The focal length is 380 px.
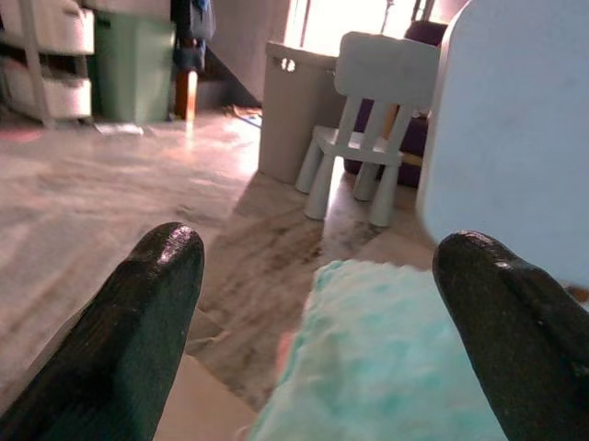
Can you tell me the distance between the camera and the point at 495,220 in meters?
0.278

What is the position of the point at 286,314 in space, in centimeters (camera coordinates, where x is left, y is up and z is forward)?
(2.8, -23.6, 92.5)

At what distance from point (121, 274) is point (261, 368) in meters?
0.763

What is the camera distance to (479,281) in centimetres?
8.3

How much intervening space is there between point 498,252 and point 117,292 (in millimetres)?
80

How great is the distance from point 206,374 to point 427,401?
2.265 feet

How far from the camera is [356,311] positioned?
19.1 centimetres

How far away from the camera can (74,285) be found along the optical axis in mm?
887

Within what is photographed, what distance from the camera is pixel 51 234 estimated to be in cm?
105.1

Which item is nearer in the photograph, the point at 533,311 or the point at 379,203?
the point at 533,311

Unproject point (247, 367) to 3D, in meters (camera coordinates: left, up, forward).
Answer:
(0.104, -0.306, 0.769)

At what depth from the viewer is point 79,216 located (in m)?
1.165

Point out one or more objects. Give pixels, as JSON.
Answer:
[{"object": "small white chair", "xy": [363, 129]}, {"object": "shiny floor", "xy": [109, 192]}]

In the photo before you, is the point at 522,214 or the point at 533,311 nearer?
the point at 533,311

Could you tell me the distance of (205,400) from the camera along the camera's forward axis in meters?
0.689

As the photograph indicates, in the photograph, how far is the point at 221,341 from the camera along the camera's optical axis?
81.7cm

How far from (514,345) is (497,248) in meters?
0.024

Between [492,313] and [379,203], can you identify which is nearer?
[492,313]
